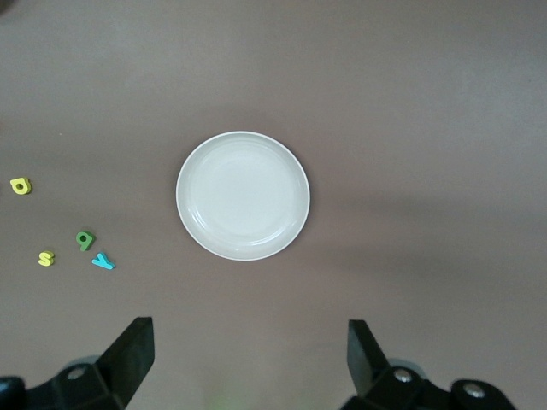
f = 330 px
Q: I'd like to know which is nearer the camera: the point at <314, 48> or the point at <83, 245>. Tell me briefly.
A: The point at <314, 48>, I think.
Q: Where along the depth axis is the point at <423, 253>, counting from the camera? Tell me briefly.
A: Roughly 529 millimetres from the viewpoint.
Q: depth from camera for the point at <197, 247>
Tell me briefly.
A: Roughly 541 millimetres from the viewpoint.
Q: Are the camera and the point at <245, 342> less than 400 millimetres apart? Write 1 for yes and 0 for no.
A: 0
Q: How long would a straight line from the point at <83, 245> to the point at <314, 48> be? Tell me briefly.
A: roughly 472 millimetres
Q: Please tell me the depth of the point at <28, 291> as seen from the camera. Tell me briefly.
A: Close to 574 millimetres.
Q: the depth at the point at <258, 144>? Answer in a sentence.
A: It's roughly 481 millimetres from the lens.
